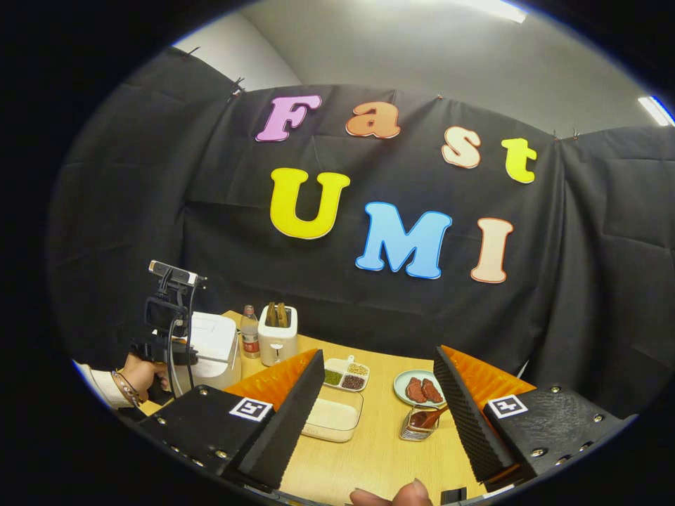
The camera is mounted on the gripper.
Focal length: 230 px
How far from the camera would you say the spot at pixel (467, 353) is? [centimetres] I'd say 79.3 centimeters.
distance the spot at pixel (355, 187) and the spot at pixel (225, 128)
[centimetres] It's about 80.3 centimeters.
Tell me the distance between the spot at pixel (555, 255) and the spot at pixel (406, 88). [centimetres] Close to 112.5 centimeters.
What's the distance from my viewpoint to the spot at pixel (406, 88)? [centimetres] I'd estimate 77.4 centimeters.
